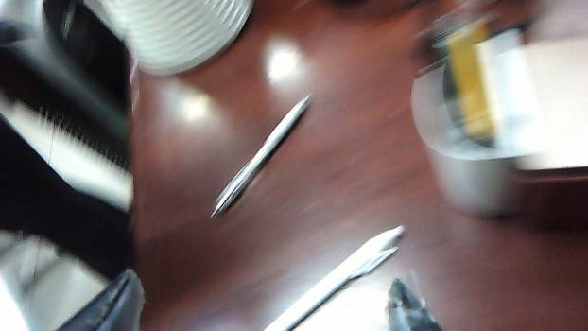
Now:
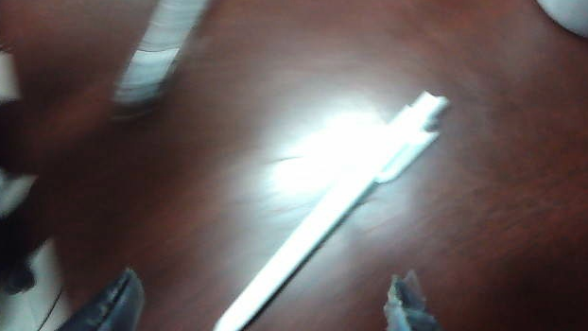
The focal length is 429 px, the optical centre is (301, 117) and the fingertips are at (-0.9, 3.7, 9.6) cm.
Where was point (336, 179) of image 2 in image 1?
[330, 271]
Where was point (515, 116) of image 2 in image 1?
[443, 246]
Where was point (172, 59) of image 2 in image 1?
[247, 181]
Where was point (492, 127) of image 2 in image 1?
[431, 249]
